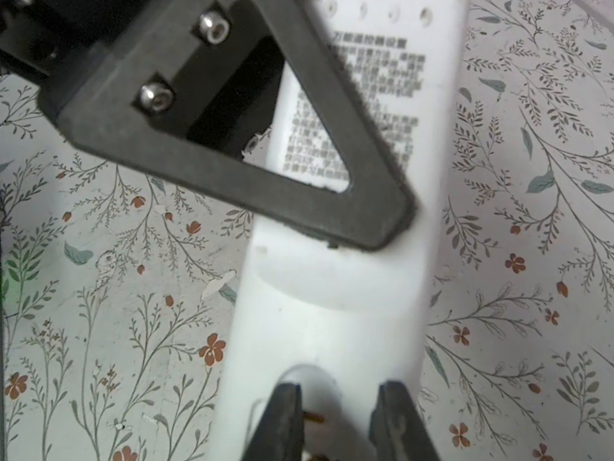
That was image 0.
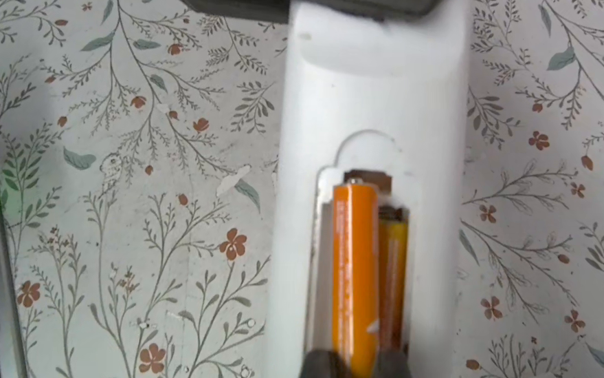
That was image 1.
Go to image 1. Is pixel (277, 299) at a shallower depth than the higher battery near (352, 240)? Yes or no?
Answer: no
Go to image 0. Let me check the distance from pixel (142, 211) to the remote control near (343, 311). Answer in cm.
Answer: ~33.5 cm
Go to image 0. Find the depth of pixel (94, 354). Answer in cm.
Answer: ~34.5 cm
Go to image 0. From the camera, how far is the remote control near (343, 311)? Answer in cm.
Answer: ~10.1 cm
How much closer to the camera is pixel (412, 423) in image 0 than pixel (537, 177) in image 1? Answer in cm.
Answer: 26.0 cm
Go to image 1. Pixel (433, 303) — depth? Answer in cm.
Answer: ~11.4 cm
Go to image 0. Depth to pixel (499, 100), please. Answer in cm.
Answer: ~46.0 cm
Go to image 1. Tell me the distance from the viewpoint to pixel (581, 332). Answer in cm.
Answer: ~29.9 cm
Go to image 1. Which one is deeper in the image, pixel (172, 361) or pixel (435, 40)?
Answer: pixel (172, 361)
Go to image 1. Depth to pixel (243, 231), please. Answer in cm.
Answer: ~34.0 cm
